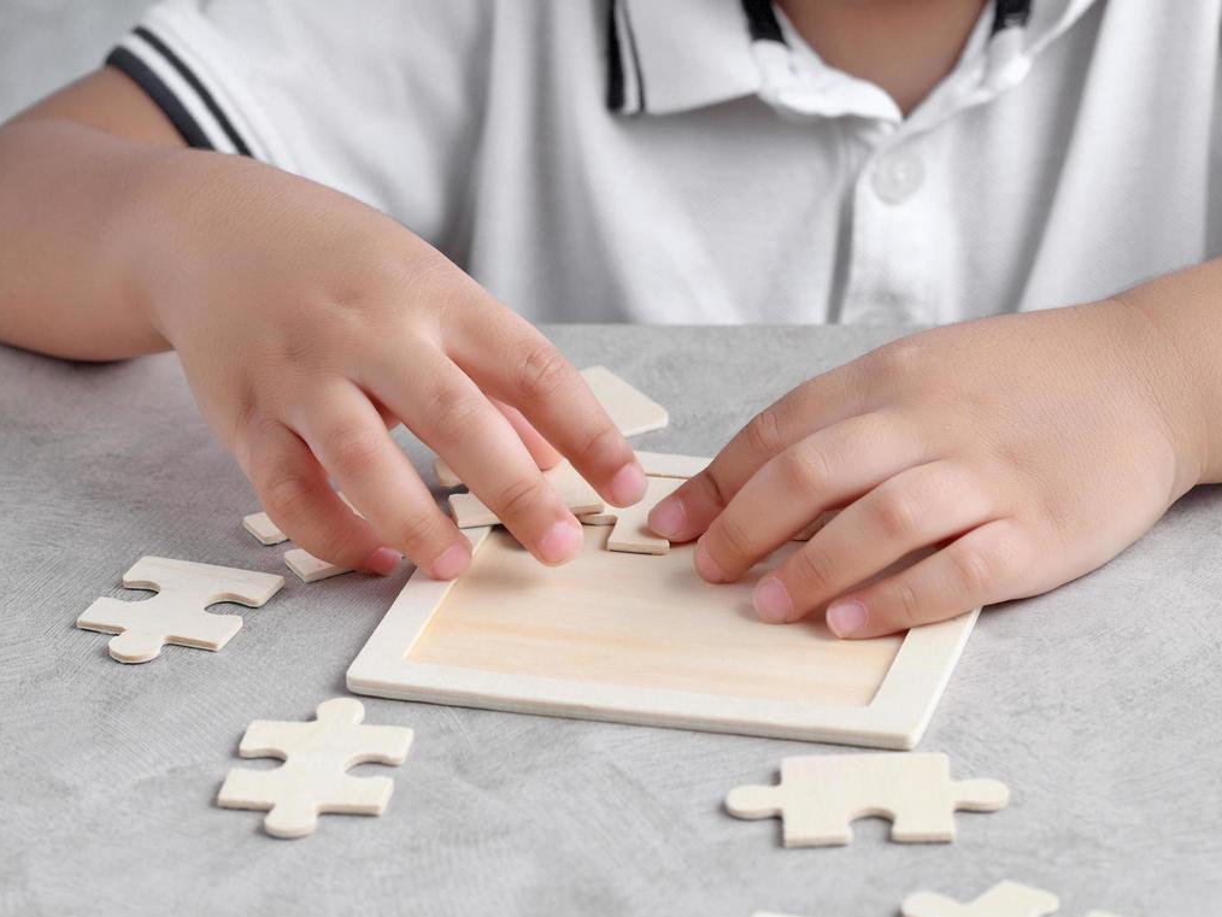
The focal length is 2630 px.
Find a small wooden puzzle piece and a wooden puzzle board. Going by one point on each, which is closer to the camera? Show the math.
Small wooden puzzle piece: pixel (861, 797), depth ≈ 53.6 cm
Wooden puzzle board: pixel (647, 650), depth ≈ 59.1 cm
Compare the depths: 53.6 < 59.1
Closer: small wooden puzzle piece
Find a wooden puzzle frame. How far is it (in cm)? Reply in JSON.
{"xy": [658, 705], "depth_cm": 56.8}
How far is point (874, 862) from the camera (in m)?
0.52
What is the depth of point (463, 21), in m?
0.88
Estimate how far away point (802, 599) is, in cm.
59.5
